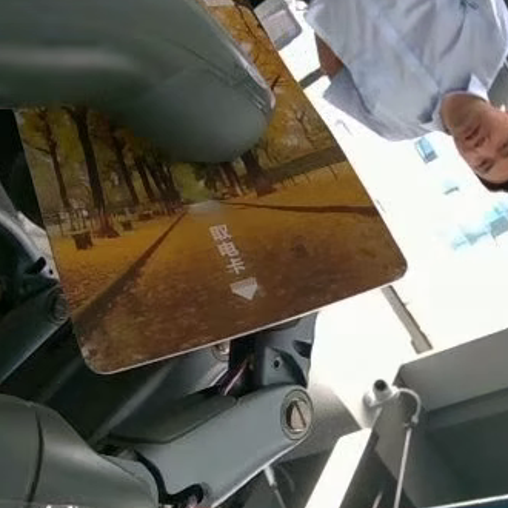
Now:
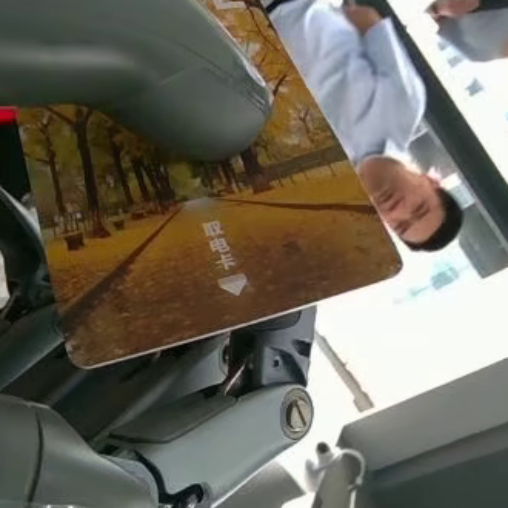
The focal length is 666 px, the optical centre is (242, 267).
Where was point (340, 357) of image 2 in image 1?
[401, 297]
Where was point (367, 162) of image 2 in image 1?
[449, 98]
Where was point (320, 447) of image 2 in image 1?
[378, 384]
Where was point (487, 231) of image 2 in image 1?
out of view
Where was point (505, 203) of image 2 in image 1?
out of view
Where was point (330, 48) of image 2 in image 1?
out of view
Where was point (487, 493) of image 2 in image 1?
out of view
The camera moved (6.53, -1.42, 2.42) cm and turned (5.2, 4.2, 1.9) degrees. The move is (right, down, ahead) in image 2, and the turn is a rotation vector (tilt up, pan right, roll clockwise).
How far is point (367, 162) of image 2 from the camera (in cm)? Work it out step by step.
Match in image 1: (449, 98)
Lens distortion: small
Without the rotation = (449, 98) rotated by (-5.2, -4.2, -1.9) degrees = (389, 158)
Parallax in x = 389 - 367 = 22 px
Pixels from centre = 389 - 242 = 147 px
Depth = (focal length × move right - pixels from centre × move ahead) / parallax = (666 × 6.53 - 147 × 2.42) / 22 = (4348.98 - 355.74) / 22 = 3993.24 / 22 = 181.5 cm
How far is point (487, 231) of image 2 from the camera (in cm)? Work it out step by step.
Match in image 1: out of view, so can't triangulate
Depth ≈ 329.7 cm
